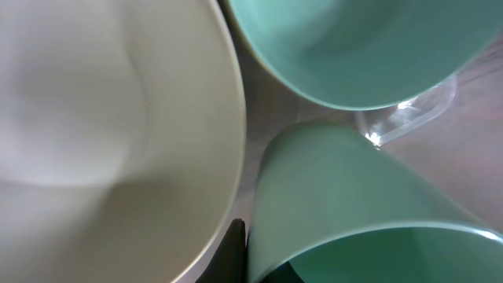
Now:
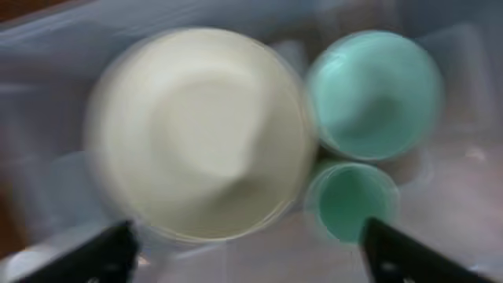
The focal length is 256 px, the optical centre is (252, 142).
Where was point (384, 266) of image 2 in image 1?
on the gripper
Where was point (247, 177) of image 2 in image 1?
[114, 170]
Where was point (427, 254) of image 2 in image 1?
on the gripper
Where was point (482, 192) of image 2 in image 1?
out of view
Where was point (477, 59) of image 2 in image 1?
out of view
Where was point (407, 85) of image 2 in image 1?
out of view
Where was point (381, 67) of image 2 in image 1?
out of view
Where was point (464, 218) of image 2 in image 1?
[477, 148]
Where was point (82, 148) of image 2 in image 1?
out of view
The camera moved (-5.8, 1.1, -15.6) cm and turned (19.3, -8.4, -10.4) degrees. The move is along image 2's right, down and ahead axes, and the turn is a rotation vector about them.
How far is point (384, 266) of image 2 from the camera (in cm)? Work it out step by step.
In image 1: it moves with the camera, so can't triangulate
Depth ~ 8.2 cm
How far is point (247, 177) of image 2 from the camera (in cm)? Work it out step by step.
In image 1: (114, 170)
Lens distortion: small
Corrected for the turn = (114, 170) rotated by (-19.3, 8.4, 10.4) degrees = (140, 235)
Shift in x = 140 - 247 = -107 px
Pixels from centre = 140 - 252 = -112 px
Depth = (focal length * move right - pixels from centre * move ahead) / shift = (256 * (-5.8) - (-112) * (-15.6)) / (-107) = (-1484.8 - 1747.2) / (-107) = -3232 / (-107) = 30.2 cm
